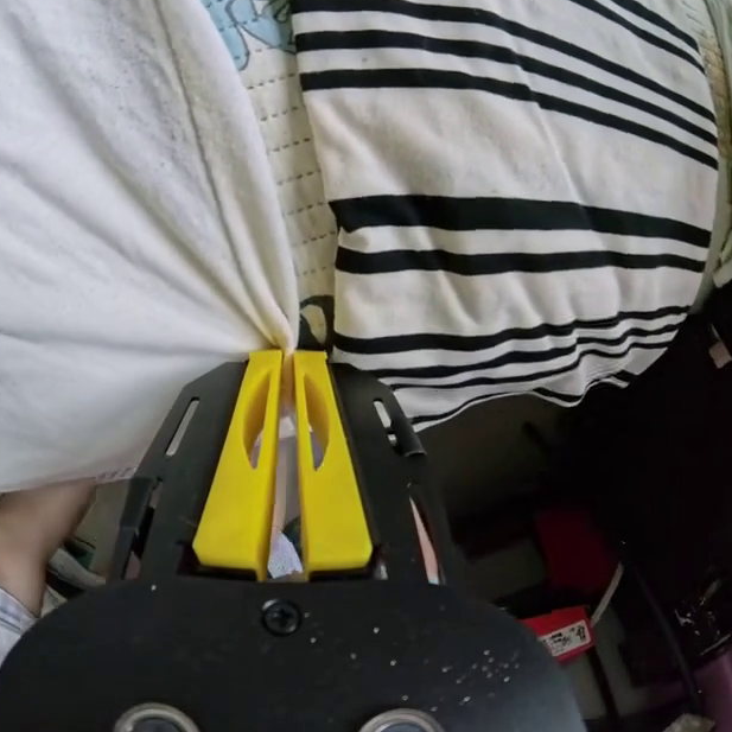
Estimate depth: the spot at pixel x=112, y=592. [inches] Roughly 1.5 in.
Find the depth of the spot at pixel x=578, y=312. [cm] Roughly 21.7 cm.
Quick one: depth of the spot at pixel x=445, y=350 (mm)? Roughly 207 mm.
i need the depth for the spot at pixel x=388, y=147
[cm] Roughly 14.7 cm.
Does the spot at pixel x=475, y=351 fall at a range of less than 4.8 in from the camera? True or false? False.
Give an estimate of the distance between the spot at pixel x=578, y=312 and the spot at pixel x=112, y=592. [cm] Roughly 27.5 cm.
